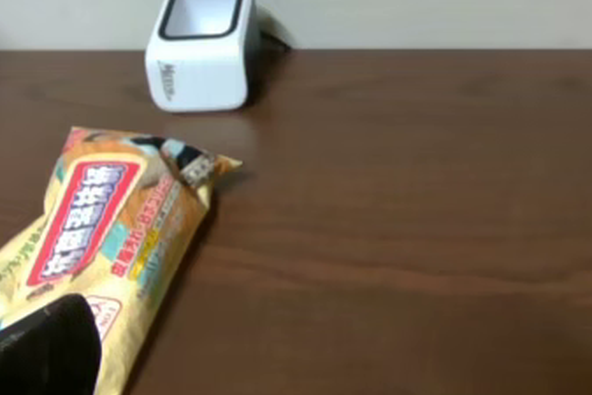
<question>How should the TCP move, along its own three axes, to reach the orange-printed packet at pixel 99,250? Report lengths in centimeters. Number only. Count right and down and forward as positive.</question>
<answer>(-14.9, 11.0, 17.6)</answer>
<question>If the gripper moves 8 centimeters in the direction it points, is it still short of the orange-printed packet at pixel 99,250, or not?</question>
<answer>Yes.</answer>
